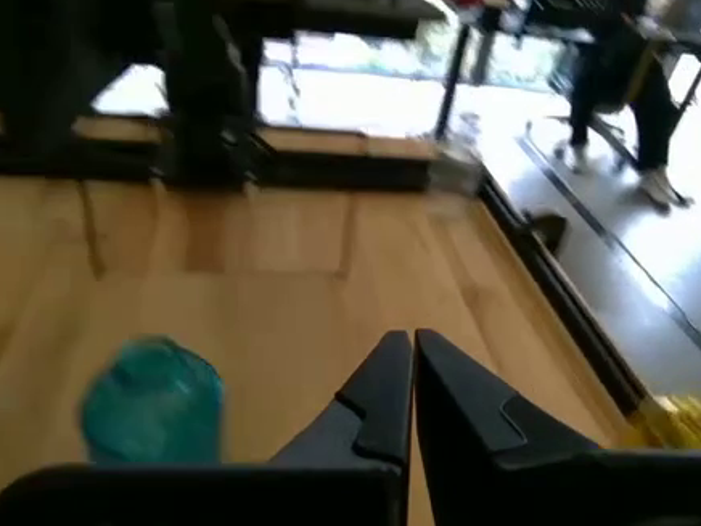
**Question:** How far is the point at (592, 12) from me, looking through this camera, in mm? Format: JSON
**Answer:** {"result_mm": 2195}

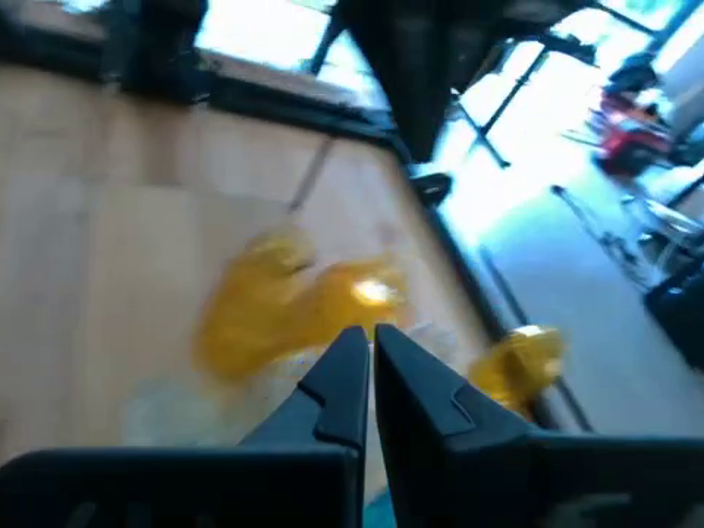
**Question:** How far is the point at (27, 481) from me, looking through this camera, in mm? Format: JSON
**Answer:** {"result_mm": 34}

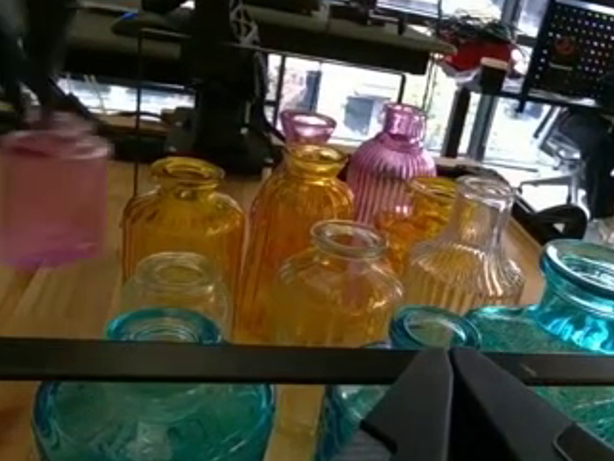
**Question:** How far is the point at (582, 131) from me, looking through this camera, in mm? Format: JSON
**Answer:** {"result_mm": 3176}

